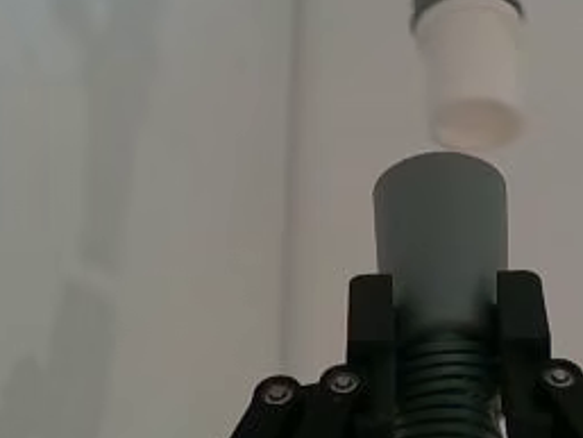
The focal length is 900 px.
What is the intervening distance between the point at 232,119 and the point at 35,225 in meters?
0.19

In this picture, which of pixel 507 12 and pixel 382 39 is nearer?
pixel 507 12

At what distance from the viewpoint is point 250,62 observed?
538 mm

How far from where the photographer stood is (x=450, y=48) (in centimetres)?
17.9

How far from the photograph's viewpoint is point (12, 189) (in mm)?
325

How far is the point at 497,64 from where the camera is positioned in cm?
17.7

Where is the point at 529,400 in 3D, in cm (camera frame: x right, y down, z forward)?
(4.0, 3.1, 14.8)

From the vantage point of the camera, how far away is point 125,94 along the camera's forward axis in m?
0.40

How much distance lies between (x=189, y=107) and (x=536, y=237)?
0.766 feet

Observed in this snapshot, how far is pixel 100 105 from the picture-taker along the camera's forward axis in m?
0.39

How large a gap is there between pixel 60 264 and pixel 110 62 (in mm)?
105

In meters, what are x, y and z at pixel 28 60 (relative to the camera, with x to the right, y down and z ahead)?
(-0.098, -0.060, 0.351)

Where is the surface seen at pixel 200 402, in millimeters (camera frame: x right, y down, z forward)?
(-38, 80, 399)

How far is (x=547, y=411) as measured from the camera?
0.14m

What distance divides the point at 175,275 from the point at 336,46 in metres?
0.29

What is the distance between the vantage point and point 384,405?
0.15 metres

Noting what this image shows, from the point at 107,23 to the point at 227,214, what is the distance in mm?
113

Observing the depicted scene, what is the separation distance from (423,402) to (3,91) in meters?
0.23

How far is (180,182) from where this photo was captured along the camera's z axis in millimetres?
427

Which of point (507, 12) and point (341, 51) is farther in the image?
point (341, 51)
